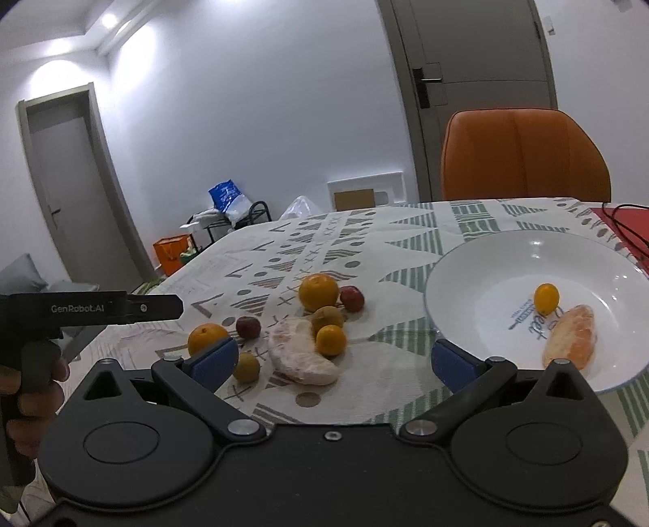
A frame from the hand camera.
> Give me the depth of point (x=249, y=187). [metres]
About 2.013 metres from the camera.
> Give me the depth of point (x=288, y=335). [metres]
About 0.256 metres from the camera.
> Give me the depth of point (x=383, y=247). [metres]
About 0.381 metres from the camera.
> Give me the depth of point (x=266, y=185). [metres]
About 1.967 metres from the camera.
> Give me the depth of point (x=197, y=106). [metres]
About 1.787 metres from the camera.
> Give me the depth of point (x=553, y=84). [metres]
About 1.089 metres from the camera.
